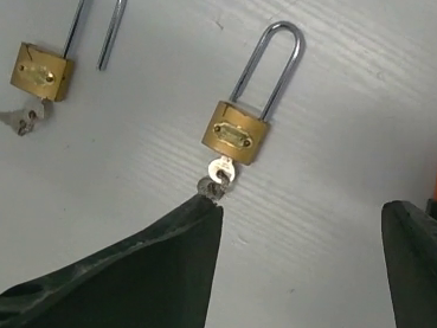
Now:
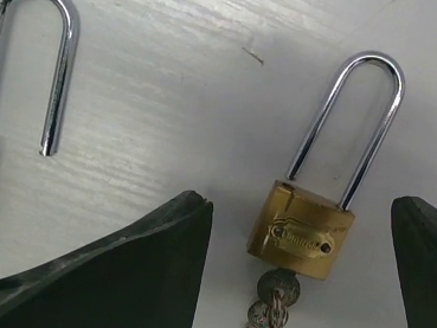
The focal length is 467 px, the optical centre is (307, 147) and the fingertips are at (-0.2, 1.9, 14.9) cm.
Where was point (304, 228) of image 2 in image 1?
[235, 129]
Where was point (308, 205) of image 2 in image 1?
[236, 113]
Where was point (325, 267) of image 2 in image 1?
[246, 155]
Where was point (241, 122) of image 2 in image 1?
[206, 62]
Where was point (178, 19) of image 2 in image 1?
[179, 0]
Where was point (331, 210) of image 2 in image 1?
[253, 120]
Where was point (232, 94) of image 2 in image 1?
[203, 45]
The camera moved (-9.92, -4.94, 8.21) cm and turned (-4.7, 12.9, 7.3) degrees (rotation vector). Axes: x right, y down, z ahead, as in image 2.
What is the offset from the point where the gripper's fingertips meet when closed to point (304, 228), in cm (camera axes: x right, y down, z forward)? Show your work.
Same point in image 1: (235, 129)
Lens distortion: small
Without the rotation = (235, 129) rotated by (4.7, -12.9, -7.3) degrees = (116, 105)
Shift in x = 116 − 304 = -188 px
Pixels from centre = 116 − 307 = -191 px
Depth = (focal length × move right − pixels from centre × move ahead) ÷ shift = (467 × (-9.92) − (-191) × 8.21) ÷ (-188) = (-4632.64 − (-1568.11)) ÷ (-188) = -3064.53 ÷ (-188) = 16.3 cm
Right of the camera = (x − centre x) × depth ÷ focal length = (304 − 307) × 16.3 ÷ 467 = -0.1 cm
Down from the camera = (y − centre y) × depth ÷ focal length = (228 − 147) × 16.3 ÷ 467 = 2.8 cm
From the fingertips = (right, down, depth) − fingertips = (-0.1, 2.8, 16.3) − (-0.2, 1.9, 14.9) = (0.1, 0.9, 1.4) cm
Between the fingers? maybe
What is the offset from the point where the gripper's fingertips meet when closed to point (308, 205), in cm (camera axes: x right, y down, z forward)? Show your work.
Same point in image 1: (236, 113)
Lens distortion: small
Without the rotation = (236, 113) rotated by (4.7, -12.9, -7.3) degrees = (115, 88)
Shift in x = 115 − 308 = -193 px
Pixels from centre = 115 − 307 = -192 px
Depth = (focal length × move right − pixels from centre × move ahead) ÷ shift = (467 × (-9.92) − (-192) × 8.21) ÷ (-193) = (-4632.64 − (-1576.32)) ÷ (-193) = -3056.32 ÷ (-193) = 15.8 cm
Right of the camera = (x − centre x) × depth ÷ focal length = (308 − 307) × 15.8 ÷ 467 = 0.0 cm
Down from the camera = (y − centre y) × depth ÷ focal length = (205 − 147) × 15.8 ÷ 467 = 2.0 cm
From the fingertips = (right, down, depth) − fingertips = (0.0, 2.0, 15.8) − (-0.2, 1.9, 14.9) = (0.2, 0.1, 0.9) cm
Between the fingers? yes
